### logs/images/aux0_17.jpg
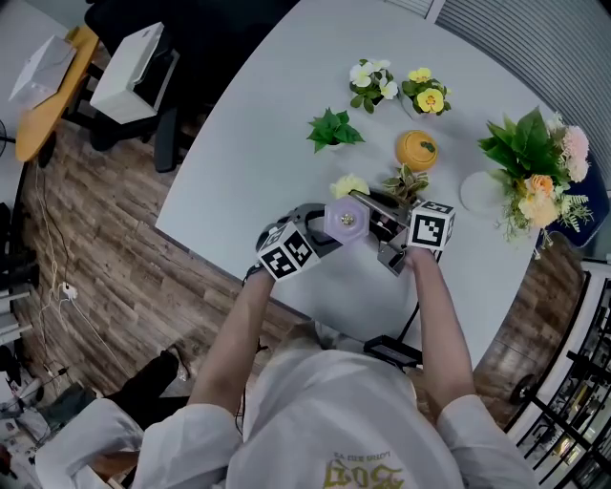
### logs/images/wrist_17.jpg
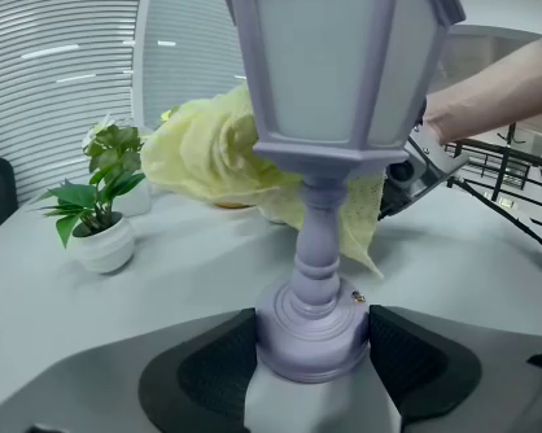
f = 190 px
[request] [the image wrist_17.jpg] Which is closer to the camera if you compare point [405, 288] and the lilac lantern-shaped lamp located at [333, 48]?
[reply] The lilac lantern-shaped lamp located at [333, 48]
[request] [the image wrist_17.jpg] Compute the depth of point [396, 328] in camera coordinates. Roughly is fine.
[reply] 6 cm
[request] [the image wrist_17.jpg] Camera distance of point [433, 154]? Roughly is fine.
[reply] 10 cm
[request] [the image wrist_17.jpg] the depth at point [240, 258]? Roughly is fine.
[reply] 19 cm
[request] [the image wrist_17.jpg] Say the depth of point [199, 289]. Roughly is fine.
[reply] 15 cm
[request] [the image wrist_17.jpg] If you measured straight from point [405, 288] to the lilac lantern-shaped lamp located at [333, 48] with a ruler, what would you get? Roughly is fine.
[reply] 17 cm
